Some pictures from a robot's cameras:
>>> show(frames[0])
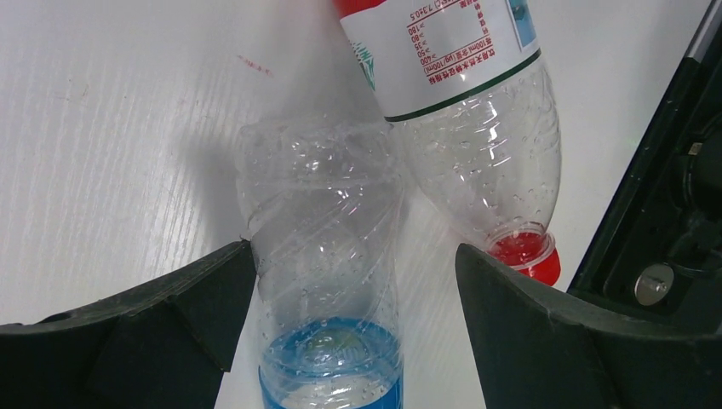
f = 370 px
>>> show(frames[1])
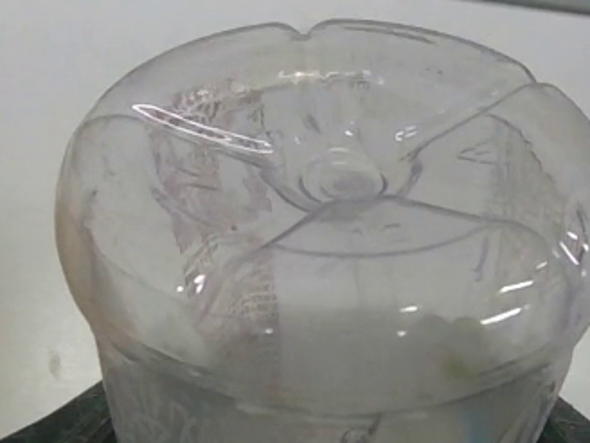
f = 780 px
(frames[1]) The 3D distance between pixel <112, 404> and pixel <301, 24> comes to 46.7 centimeters.
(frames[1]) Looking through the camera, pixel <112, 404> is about 11.5 centimeters away.
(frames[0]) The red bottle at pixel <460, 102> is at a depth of 12.0 centimeters.
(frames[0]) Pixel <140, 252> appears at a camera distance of 16.5 centimeters.
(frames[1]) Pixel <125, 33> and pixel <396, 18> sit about 18.8 centimeters from each other.
